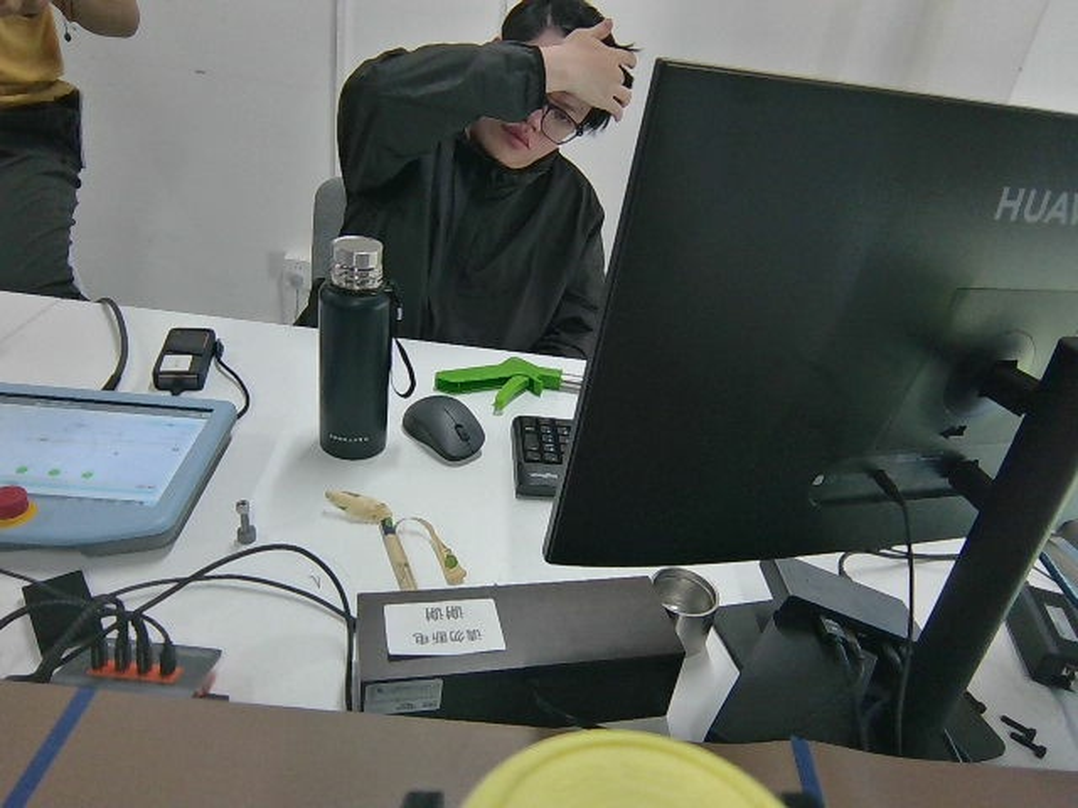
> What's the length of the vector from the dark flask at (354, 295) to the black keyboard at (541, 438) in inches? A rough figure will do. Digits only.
10
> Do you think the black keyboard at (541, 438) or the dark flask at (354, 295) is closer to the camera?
dark flask
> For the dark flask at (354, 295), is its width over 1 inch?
yes
